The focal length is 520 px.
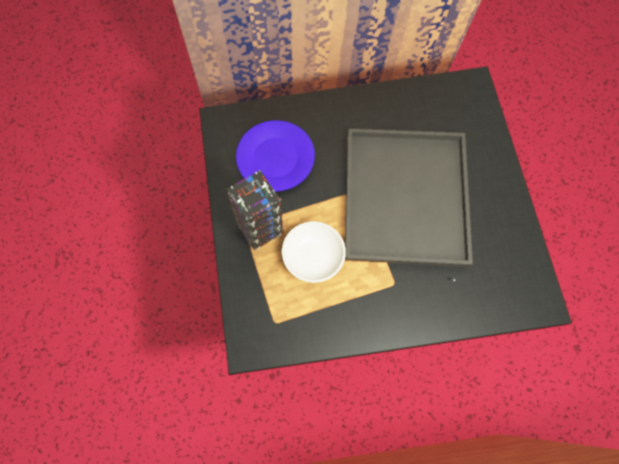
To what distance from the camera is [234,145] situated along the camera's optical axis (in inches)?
47.32

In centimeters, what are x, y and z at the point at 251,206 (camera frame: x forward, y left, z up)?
(94.5, 10.5, 4.6)

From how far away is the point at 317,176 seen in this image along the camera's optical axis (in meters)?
1.183

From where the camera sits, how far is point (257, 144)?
47.20 inches

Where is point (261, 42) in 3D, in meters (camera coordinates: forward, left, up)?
(1.288, 0.120, 0.470)

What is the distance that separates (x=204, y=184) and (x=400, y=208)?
882 millimetres

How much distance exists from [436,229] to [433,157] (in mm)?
172

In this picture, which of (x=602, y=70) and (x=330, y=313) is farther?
(x=602, y=70)

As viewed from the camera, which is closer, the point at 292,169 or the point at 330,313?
the point at 330,313

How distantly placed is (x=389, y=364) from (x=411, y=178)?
70.4cm

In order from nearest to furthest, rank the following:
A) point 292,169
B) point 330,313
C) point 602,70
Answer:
point 330,313 → point 292,169 → point 602,70

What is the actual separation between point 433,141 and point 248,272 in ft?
1.701

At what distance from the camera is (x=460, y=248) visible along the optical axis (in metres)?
1.133

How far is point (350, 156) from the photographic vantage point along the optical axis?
1.173 metres

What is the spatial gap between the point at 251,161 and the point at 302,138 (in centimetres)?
13.0

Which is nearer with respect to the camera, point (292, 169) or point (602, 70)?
point (292, 169)

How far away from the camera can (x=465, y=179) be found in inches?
45.72

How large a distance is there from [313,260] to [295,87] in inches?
24.09

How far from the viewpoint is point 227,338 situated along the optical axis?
3.481 feet

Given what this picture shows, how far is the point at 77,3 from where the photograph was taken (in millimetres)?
2062

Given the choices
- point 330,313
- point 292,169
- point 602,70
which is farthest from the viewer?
point 602,70

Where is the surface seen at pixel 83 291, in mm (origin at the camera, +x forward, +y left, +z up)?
(1686, 752, -198)

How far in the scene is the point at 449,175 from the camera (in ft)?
3.893
